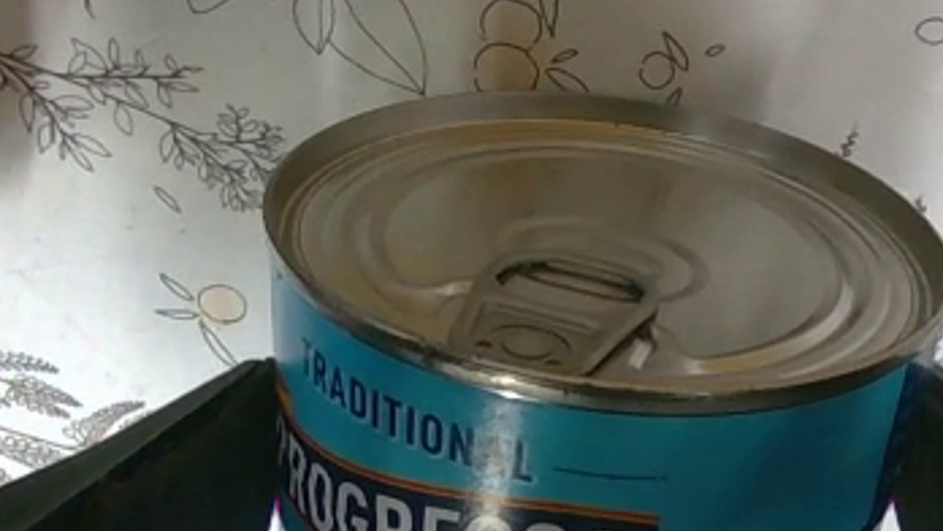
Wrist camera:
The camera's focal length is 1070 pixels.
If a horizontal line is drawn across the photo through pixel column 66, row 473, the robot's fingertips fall above it.
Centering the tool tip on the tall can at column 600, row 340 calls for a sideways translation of 2 millimeters to the right.
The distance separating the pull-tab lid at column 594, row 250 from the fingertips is 26 millimeters.
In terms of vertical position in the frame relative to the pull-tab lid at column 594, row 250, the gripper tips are further down.
